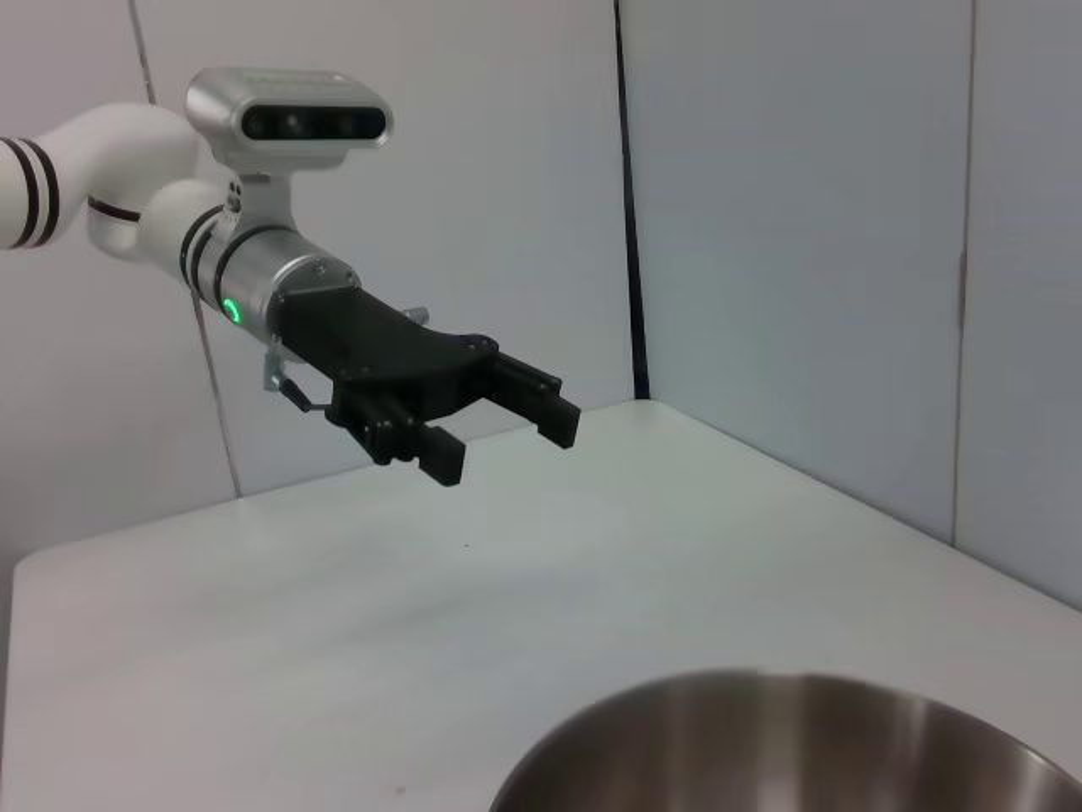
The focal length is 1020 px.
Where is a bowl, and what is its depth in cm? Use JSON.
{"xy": [795, 745], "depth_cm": 43.9}
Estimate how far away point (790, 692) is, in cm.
43.8
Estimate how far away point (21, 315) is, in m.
0.801
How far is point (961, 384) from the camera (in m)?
0.669
